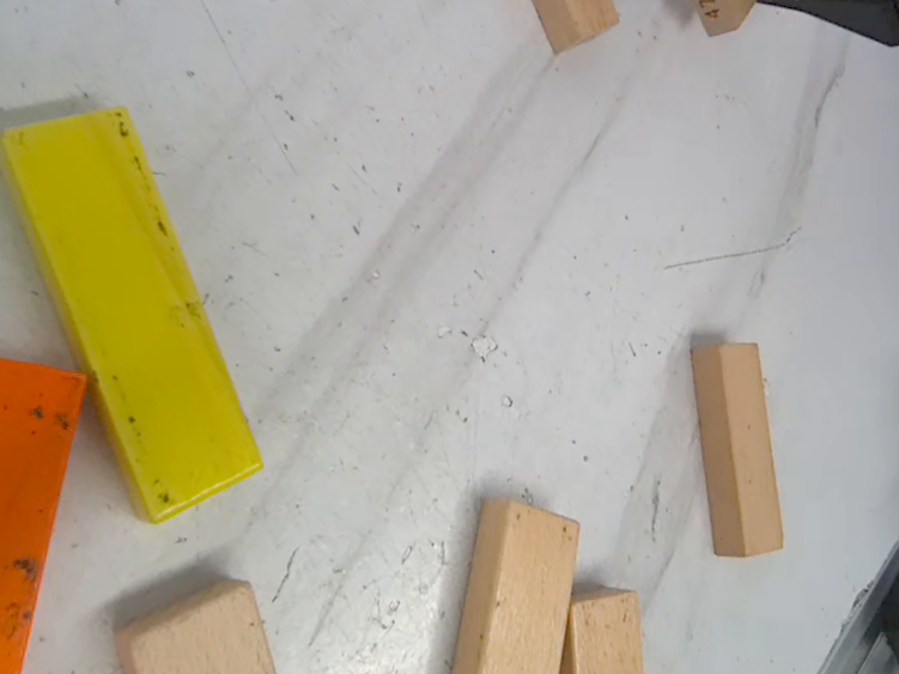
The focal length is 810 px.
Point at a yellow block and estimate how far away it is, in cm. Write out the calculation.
Position in the image: (81, 178)
Opposite edges: (58, 121), (205, 498)
Span in the image = √((205 − 58)² + (498 − 121)²) = 405 px
Real span ≈ 8.8 cm
Depth = focal length × real span ÷ span in the image = 810 × 8.8 ÷ 405 = 17.6 cm
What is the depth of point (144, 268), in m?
0.19
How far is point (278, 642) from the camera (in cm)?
20.8
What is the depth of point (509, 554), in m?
0.24
